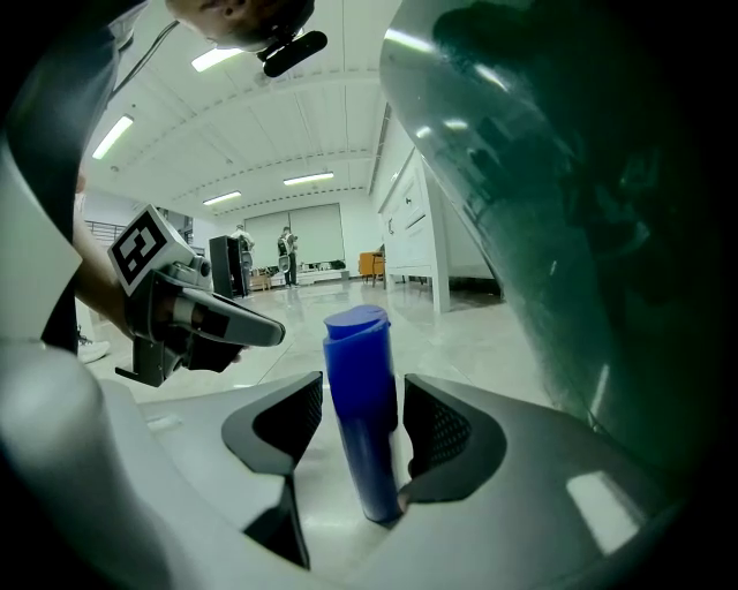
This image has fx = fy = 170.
**Question:** Depth to pixel [313, 188], please. A rough figure will do.
**Answer:** 15 feet

**Question:** what is distance between the blue bottle at pixel [358, 347] and pixel [416, 242]
A rough figure will do.
**Answer:** 3 feet

**Question:** Could you tell me how far apart pixel [291, 174] and pixel [254, 158] really are? A rough figure will do.
**Answer:** 3 feet

**Question:** What's the distance from my viewpoint to pixel [307, 327]? A rough figure will do.
**Answer:** 2 feet

